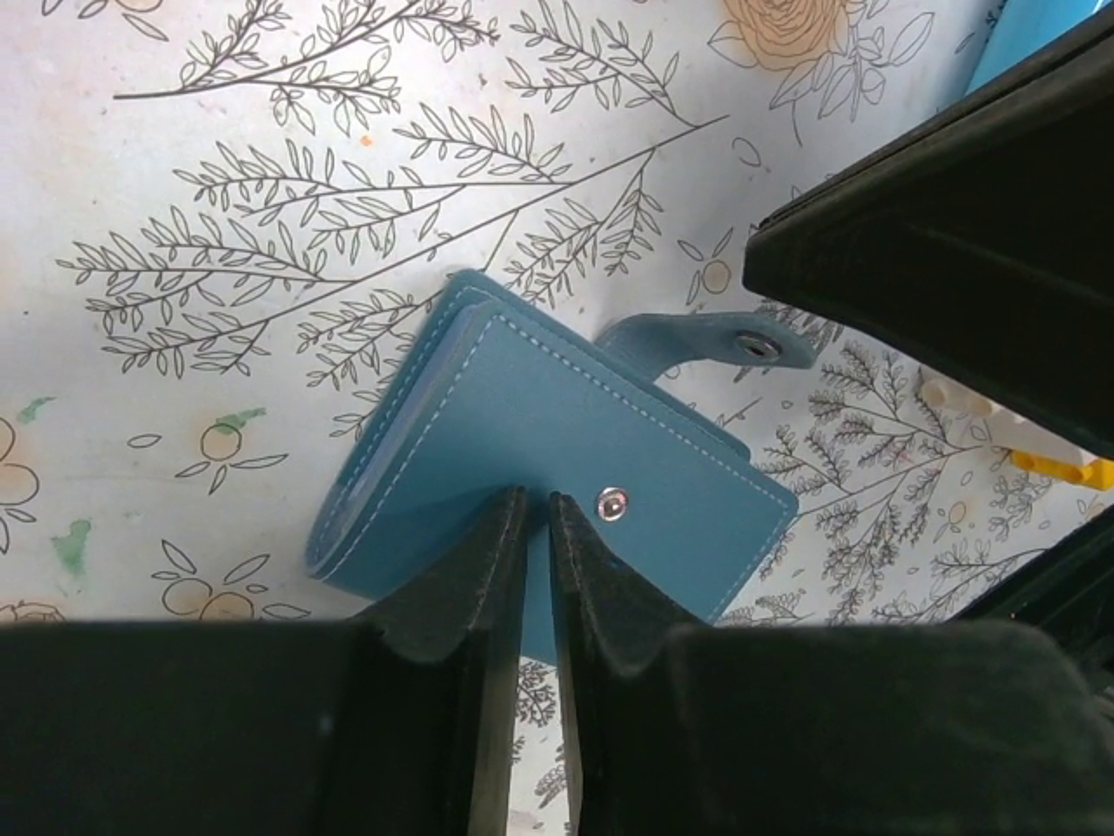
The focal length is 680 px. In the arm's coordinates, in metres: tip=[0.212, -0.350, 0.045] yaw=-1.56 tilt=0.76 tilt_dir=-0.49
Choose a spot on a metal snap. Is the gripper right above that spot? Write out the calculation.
Metal snap: at (759, 347)
Going straight down, the gripper lands at: (527, 500)
Gap right in the picture ≈ 0.041 m
Gap up in the picture ≈ 0.036 m
Picture right, in the arm's axes = (cos(yaw), sin(yaw)) = (cos(-1.56), sin(-1.56)) = (0.011, -1.000)
Picture up, in the arm's axes = (-sin(yaw), cos(yaw)) = (1.000, 0.011)
Move = gap right × picture right + gap up × picture up = 0.041 × (0.011, -1.000) + 0.036 × (1.000, 0.011) = (0.036, -0.041) m
Target = tip + move = (0.212, -0.350) + (0.036, -0.041) = (0.248, -0.391) m
Length of the move = √(0.036² + (-0.041)²) = 0.055 m
Lined up (within 0.02 m)? 0.055 ≥ 0.02, so no
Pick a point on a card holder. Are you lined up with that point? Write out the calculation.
Card holder: at (500, 399)
Going straight down, the gripper lands at: (527, 500)
Gap right in the picture ≈ -0.006 m
Gap up in the picture ≈ 0.024 m
Picture right, in the arm's axes = (cos(yaw), sin(yaw)) = (cos(-1.56), sin(-1.56)) = (0.011, -1.000)
Picture up, in the arm's axes = (-sin(yaw), cos(yaw)) = (1.000, 0.011)
Move = gap right × picture right + gap up × picture up = -0.006 × (0.011, -1.000) + 0.024 × (1.000, 0.011) = (0.024, 0.006) m
Target = tip + move = (0.212, -0.350) + (0.024, 0.006) = (0.236, -0.344) m
Length of the move = √(0.024² + 0.006²) = 0.025 m
Lined up (within 0.02 m)? 0.025 ≥ 0.02, so no
